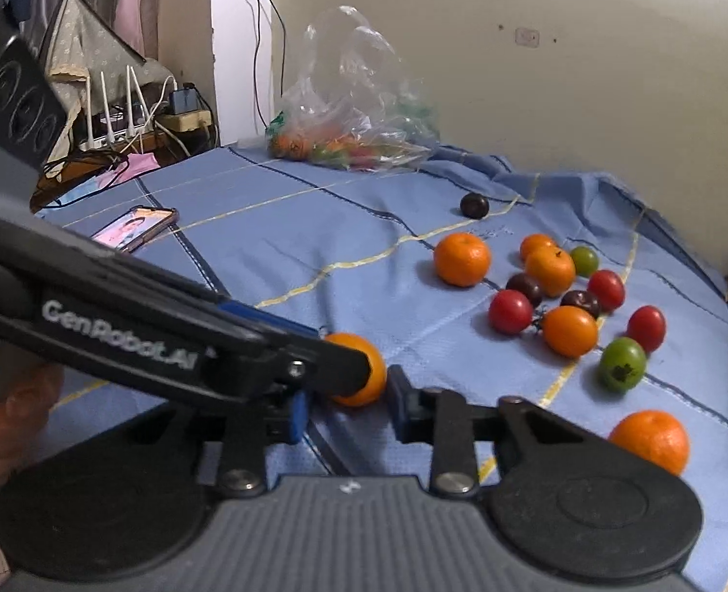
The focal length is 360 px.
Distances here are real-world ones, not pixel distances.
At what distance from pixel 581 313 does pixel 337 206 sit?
9.81 inches

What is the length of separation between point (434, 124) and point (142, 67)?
2.146ft

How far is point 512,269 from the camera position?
266 millimetres

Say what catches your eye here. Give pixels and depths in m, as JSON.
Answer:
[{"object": "phone", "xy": [137, 227], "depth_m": 0.295}]

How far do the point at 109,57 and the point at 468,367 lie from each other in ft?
2.871

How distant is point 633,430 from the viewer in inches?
4.44

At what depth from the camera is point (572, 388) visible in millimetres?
167

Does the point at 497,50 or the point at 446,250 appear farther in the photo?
the point at 497,50

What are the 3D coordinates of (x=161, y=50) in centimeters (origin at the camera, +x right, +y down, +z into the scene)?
(-57.6, -70.8, 74.6)

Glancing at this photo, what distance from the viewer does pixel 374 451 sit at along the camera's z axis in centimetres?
14.1

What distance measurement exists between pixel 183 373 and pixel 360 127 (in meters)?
0.456

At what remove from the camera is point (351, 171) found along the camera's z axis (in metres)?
0.452

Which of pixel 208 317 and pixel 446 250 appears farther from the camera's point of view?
pixel 446 250

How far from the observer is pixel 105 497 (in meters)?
0.042

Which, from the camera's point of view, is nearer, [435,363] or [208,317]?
[208,317]

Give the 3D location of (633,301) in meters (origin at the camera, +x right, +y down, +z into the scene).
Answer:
(0.219, 0.005, 0.235)

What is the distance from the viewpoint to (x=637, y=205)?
344 millimetres

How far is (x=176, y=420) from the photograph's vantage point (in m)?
0.073
